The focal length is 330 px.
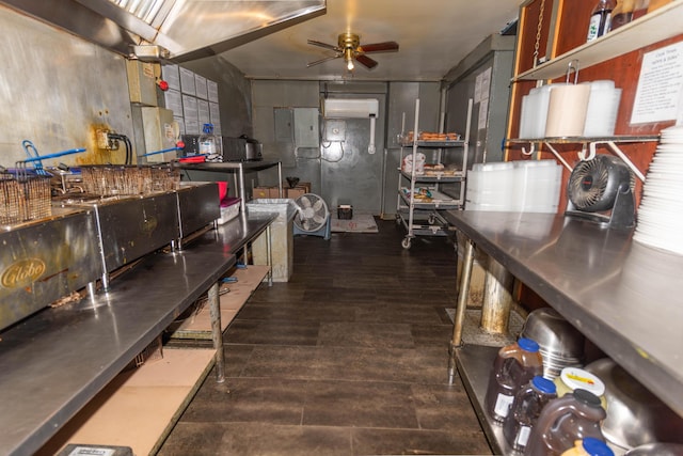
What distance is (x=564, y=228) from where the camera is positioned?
1.29 metres

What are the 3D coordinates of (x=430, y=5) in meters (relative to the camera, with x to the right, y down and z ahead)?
(0.70, -1.75, 2.58)

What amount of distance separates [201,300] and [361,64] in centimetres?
359

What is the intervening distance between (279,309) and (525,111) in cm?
209

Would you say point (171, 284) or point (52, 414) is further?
point (171, 284)

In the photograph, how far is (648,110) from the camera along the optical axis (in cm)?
135

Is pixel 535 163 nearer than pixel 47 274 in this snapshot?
No

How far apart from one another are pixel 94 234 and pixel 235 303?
3.84 feet

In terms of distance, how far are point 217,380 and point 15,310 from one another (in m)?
1.15

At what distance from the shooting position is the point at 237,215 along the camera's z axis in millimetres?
2473

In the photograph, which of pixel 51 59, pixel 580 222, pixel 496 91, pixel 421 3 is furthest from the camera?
pixel 496 91

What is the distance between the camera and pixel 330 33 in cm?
320

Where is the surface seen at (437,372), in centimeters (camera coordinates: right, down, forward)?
(54, 81, 183)

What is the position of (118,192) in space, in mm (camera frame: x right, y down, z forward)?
(-877, -139, 1289)

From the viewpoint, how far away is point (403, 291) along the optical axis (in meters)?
2.86

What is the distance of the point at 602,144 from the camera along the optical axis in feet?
5.23

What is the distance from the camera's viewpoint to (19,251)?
0.78 metres

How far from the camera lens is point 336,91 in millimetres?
5441

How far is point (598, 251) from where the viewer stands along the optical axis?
961mm

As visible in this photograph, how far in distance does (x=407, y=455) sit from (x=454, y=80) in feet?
15.5

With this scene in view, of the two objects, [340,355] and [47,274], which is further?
[340,355]

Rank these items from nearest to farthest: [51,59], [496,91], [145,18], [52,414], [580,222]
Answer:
[52,414], [580,222], [51,59], [145,18], [496,91]

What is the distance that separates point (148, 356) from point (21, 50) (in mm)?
1563
